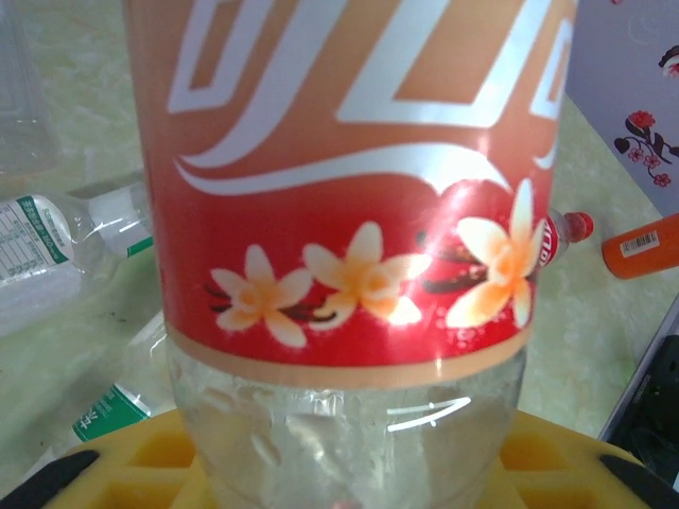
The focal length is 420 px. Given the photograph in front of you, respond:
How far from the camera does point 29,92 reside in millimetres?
295

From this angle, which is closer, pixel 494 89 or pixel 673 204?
pixel 494 89

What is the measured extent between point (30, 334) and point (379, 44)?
0.288 meters

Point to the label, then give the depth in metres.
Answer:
[350, 266], 0.052 metres

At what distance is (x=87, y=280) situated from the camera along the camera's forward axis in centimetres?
23.9

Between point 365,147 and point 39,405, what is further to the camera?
point 39,405

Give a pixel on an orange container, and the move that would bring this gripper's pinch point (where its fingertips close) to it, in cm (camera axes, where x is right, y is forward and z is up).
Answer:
[642, 247], offset (32.3, 34.6, 3.7)

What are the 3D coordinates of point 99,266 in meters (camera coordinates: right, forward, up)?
(-0.142, 0.244, -0.007)

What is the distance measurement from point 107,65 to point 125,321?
0.674 feet

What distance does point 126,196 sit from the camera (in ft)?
0.856

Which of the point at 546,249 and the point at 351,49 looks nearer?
the point at 351,49

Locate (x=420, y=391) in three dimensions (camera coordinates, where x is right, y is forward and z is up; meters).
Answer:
(0.011, 0.055, -0.018)

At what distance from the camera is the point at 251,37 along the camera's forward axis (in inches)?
1.90

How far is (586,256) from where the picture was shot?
47.1 cm

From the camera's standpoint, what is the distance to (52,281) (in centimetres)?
21.0

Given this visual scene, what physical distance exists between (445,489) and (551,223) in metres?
0.364

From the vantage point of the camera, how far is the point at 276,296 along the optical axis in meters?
0.053

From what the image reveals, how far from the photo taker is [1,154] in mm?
276

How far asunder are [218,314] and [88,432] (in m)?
0.205
